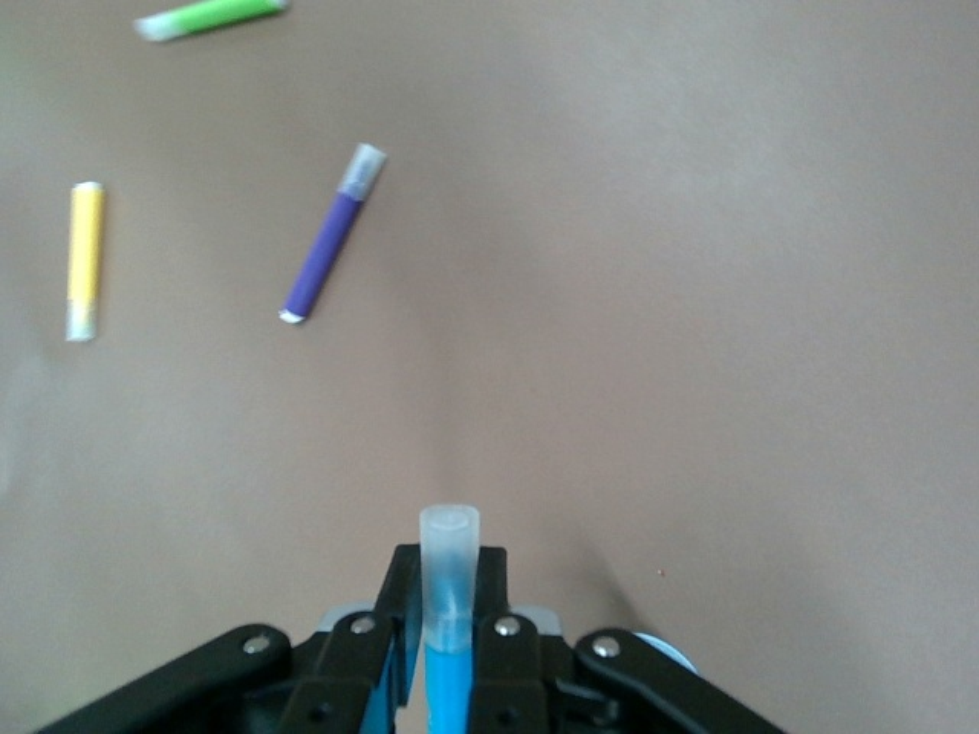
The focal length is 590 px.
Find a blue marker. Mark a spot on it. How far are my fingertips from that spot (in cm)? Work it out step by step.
Where the fingertips would meet: at (454, 584), depth ~ 16.4 cm
Blue marker: at (369, 159), depth ~ 39.0 cm
Ahead = object depth - fingertip depth = 39.0 - 16.4 = 22.6 cm
Right of the fingertips ~ -7.1 cm
Down from the fingertips ~ -19.8 cm
Total distance = sqrt(ahead**2 + right**2 + down**2) = sqrt(22.6**2 + (-7.1)**2 + (-19.8)**2) = 30.9 cm
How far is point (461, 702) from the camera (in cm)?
15.3
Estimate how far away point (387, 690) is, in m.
0.113
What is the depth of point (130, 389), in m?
0.492
